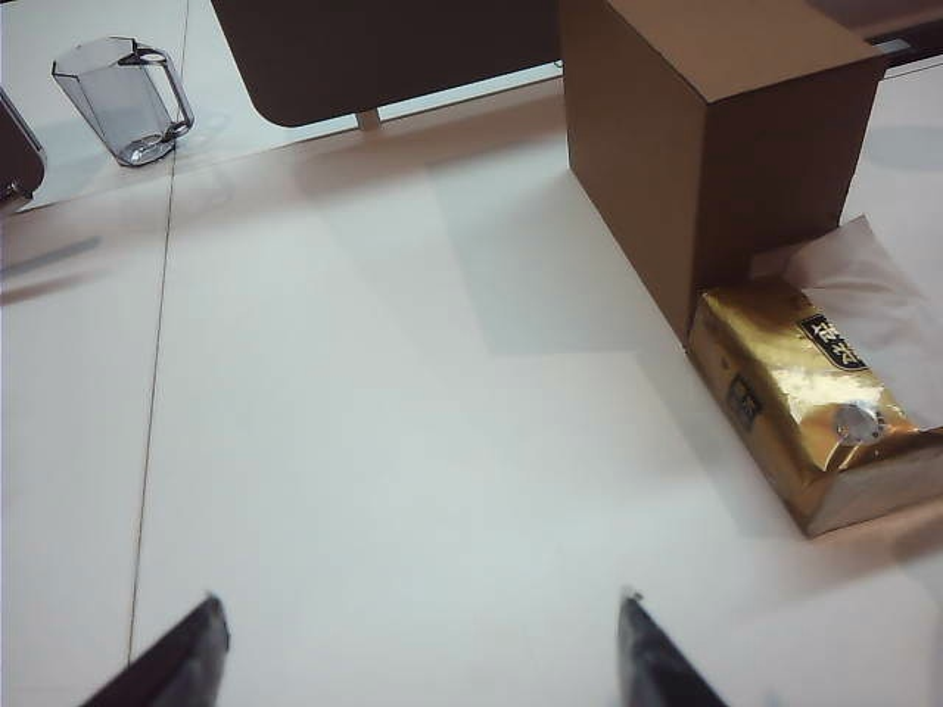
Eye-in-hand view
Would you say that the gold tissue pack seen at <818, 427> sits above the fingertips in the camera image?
Yes
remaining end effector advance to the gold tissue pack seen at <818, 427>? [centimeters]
~20.0 cm
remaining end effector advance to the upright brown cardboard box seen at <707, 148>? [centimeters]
~27.2 cm
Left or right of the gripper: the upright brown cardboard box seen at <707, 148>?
Right
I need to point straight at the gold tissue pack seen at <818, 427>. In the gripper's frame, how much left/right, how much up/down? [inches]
Right by 6.5 in and down by 4.2 in
